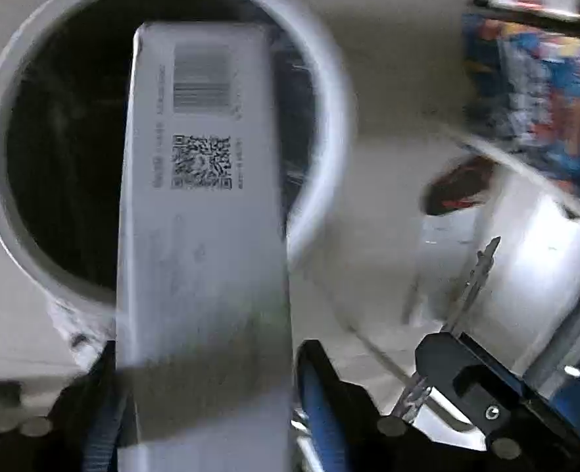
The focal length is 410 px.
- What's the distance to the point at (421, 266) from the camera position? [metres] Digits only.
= 0.904
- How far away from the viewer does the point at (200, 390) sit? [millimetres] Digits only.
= 92
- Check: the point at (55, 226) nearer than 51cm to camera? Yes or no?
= yes
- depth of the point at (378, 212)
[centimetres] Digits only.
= 74.9
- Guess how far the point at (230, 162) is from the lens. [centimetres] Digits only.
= 11.4
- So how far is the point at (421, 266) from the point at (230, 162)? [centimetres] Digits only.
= 85.8
